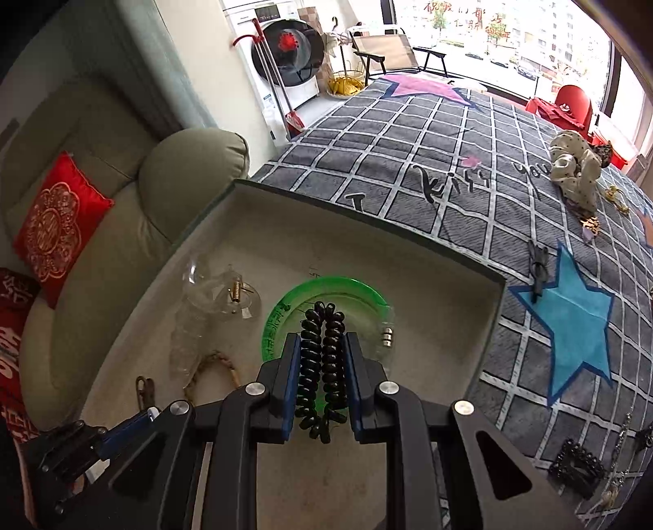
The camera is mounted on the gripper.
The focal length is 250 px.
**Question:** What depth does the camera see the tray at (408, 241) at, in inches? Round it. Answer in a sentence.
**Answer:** Seen from the camera, the tray at (408, 241) lies at a depth of 5 inches.

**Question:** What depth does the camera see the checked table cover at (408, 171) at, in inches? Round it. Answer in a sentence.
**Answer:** Seen from the camera, the checked table cover at (408, 171) lies at a depth of 8 inches.

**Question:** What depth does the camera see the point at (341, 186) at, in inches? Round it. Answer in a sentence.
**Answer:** Seen from the camera, the point at (341, 186) lies at a depth of 8 inches.

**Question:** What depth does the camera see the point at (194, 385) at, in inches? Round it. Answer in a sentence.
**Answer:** Seen from the camera, the point at (194, 385) lies at a depth of 6 inches.

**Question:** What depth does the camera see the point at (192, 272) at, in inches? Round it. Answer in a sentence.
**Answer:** Seen from the camera, the point at (192, 272) lies at a depth of 6 inches.

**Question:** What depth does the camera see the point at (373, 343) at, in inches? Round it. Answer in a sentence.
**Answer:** Seen from the camera, the point at (373, 343) lies at a depth of 5 inches.

